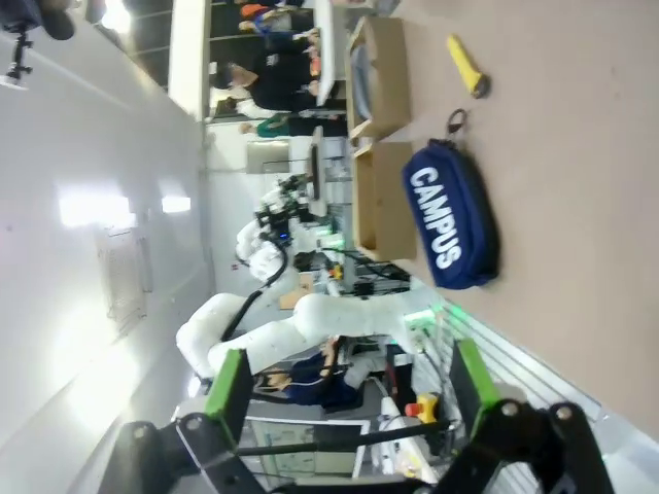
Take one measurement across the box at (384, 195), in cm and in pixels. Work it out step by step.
Actual size ≈ 23.5 cm
Opposite edges: (384, 143), (384, 260)
Size in pixels = 260 - 143 = 117 px
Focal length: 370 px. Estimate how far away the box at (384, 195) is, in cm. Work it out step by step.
Distance = focal length · actual size / size in pixels = 370 · 23.5 / 117 = 74.3 cm
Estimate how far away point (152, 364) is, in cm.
329.1
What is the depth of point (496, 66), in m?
0.39
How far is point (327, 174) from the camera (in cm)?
251.5
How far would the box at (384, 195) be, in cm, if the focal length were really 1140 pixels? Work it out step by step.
Distance = focal length · actual size / size in pixels = 1140 · 23.5 / 117 = 229.0 cm
